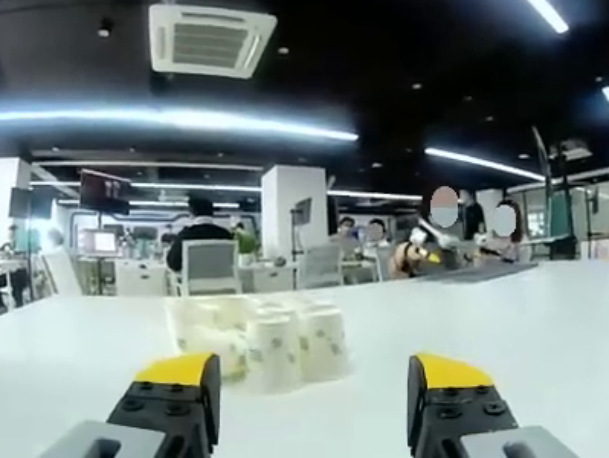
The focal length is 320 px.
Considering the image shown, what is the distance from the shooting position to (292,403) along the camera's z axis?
316 millimetres

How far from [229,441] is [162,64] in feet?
10.227

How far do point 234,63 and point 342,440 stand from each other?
2.991m

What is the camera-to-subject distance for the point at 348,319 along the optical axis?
730mm

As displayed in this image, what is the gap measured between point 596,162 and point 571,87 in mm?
2023

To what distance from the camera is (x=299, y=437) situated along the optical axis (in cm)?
24.6

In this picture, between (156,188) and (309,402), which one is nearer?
(309,402)

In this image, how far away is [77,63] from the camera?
8.408 ft

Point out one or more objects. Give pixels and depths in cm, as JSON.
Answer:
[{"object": "white table", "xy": [570, 333], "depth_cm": 37.9}]

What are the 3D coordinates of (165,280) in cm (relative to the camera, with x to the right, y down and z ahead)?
(-129.6, 48.6, 279.9)

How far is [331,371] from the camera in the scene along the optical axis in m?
0.380

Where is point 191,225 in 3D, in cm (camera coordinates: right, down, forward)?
(-95.7, -2.5, 262.4)

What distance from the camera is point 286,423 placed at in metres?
0.273

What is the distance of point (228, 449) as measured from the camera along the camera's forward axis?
22.2 centimetres

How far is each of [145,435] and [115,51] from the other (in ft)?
11.866

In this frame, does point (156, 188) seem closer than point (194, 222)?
No

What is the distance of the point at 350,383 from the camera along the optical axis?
0.364 meters

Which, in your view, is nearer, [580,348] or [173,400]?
[173,400]
